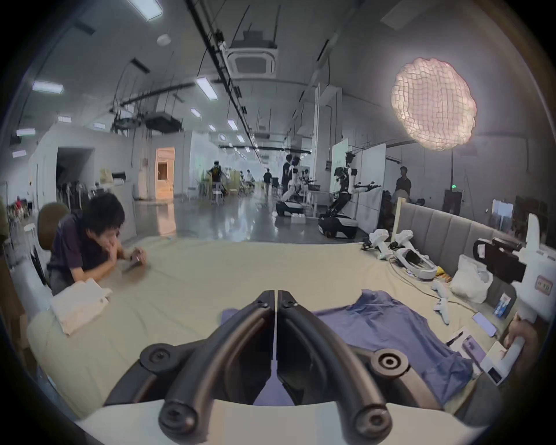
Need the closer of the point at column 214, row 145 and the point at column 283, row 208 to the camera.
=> The point at column 283, row 208
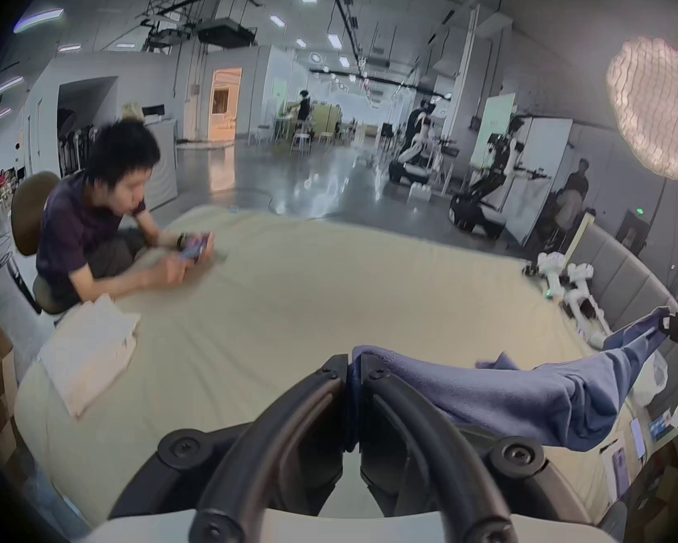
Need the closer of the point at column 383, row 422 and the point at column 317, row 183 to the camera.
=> The point at column 383, row 422
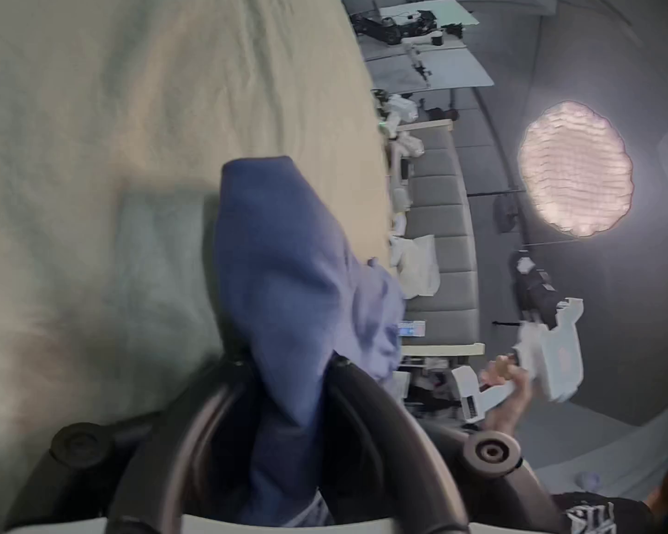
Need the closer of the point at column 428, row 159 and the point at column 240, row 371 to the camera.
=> The point at column 240, row 371
